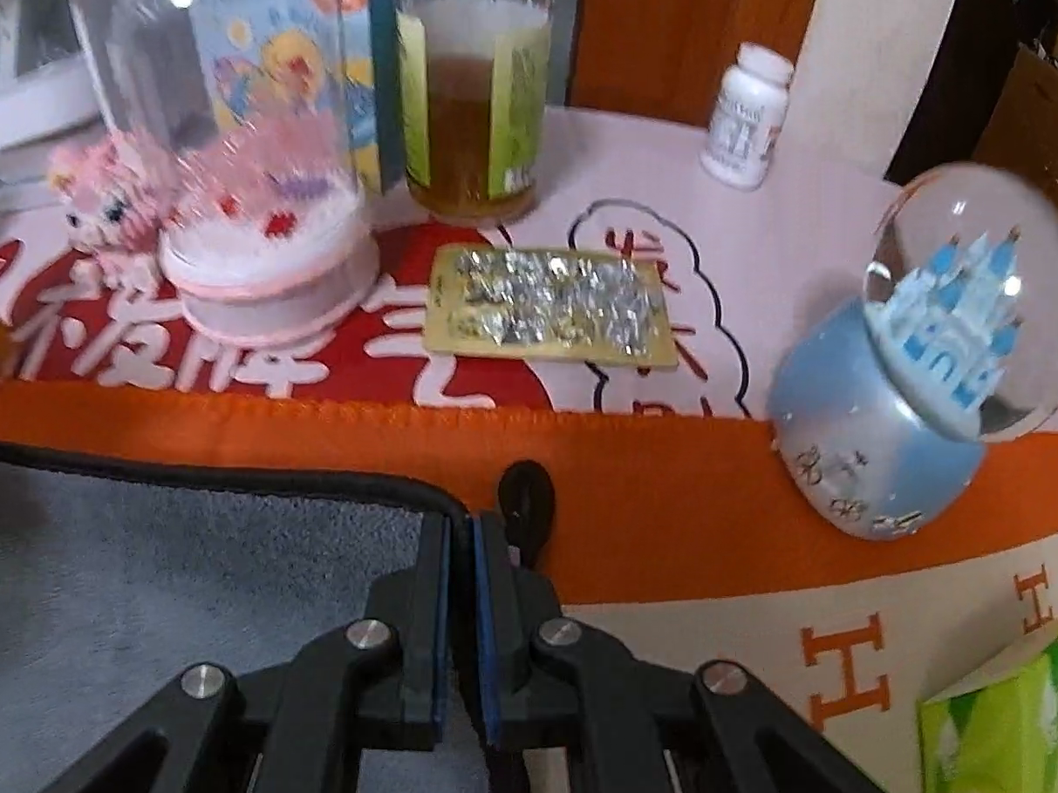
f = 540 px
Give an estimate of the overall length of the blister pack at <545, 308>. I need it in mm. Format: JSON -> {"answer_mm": 118}
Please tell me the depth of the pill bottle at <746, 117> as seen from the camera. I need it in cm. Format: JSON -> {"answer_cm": 28.7}
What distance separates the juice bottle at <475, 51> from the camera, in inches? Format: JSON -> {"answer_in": 8.0}
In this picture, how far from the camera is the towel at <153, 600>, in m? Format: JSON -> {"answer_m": 0.153}
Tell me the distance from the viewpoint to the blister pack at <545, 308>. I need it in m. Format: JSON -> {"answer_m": 0.246}
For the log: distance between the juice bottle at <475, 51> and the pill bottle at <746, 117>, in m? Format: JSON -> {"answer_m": 0.206}
